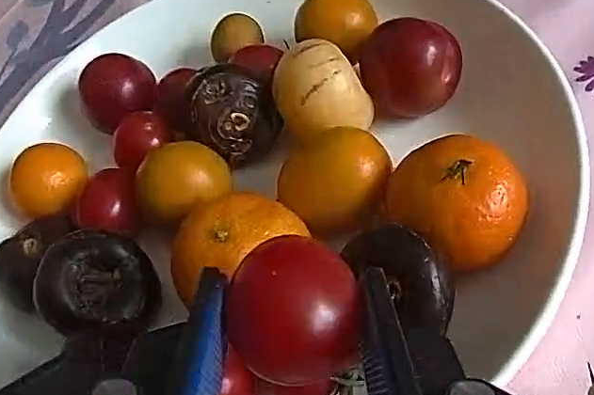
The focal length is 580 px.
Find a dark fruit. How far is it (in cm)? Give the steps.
Location: (417, 277)
Edges: (365, 231), (449, 319)
Apparent span = sqrt((449 - 365)**2 + (319 - 231)**2) = 122 px
Actual span ~ 3.5 cm
Depth = focal length * actual span / apparent span = 580 * 3.5 / 122 = 16.6 cm
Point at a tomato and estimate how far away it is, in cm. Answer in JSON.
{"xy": [291, 298], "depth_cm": 11.0}
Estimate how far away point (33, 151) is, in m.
0.235
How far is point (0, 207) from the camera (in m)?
0.244
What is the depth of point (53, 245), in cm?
19.8
